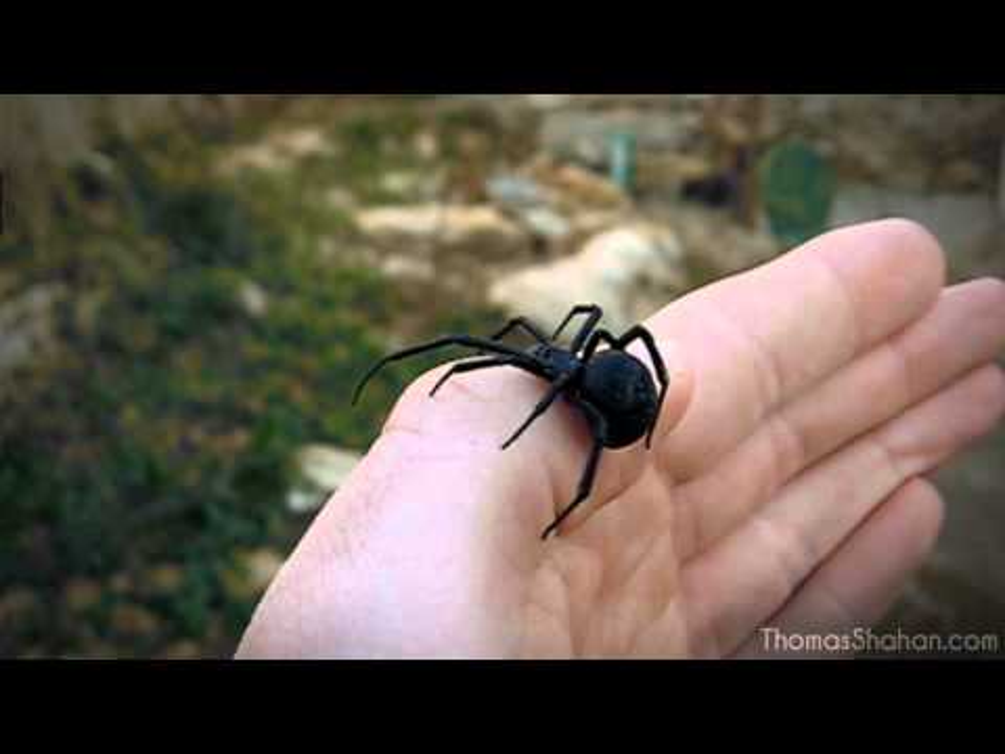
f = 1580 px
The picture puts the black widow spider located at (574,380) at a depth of 22.3 centimeters.
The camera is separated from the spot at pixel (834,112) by 30.2 centimeters.
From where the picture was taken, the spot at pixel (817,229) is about 26.6 centimeters away.
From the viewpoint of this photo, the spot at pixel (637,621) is 22.7 centimeters away.
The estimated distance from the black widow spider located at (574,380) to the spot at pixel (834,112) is 10.8 centimeters.
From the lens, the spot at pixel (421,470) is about 20.4 centimeters away.
